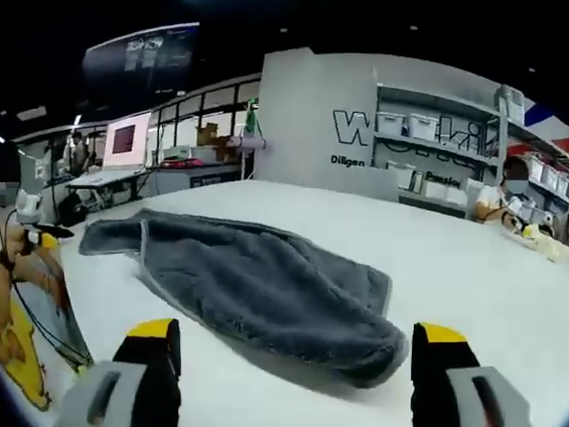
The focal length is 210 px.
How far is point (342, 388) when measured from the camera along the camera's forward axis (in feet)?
0.462

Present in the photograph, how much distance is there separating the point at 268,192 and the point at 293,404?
0.921 m

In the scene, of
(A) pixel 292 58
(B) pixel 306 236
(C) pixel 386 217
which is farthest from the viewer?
(A) pixel 292 58

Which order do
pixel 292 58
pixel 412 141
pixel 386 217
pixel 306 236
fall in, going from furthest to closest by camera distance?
pixel 292 58 → pixel 412 141 → pixel 386 217 → pixel 306 236

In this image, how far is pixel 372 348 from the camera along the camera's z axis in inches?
4.82

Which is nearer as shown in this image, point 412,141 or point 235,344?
point 235,344

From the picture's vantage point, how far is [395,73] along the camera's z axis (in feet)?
6.776

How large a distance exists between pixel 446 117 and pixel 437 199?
120.9 centimetres

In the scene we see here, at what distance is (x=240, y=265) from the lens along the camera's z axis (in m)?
0.331

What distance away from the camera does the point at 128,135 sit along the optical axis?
68.2 cm

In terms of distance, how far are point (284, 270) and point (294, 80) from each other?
9.952ft

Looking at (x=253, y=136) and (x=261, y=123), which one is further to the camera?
(x=261, y=123)

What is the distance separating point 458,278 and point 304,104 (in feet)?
9.425

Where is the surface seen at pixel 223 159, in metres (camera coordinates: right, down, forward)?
(-0.914, -0.801, 2.990)

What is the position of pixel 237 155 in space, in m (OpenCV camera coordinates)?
(-0.709, -0.863, 3.029)

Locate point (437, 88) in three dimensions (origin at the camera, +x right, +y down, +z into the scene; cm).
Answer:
(193.3, -167.4, 184.7)

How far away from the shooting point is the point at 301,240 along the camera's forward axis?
0.410 m

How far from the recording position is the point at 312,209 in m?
0.754

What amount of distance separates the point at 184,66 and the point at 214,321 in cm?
87.7

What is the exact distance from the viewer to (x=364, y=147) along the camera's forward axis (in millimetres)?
2518

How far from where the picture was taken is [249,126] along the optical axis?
100.61 inches

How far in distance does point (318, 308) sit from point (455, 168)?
2817mm

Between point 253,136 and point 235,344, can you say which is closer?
point 235,344
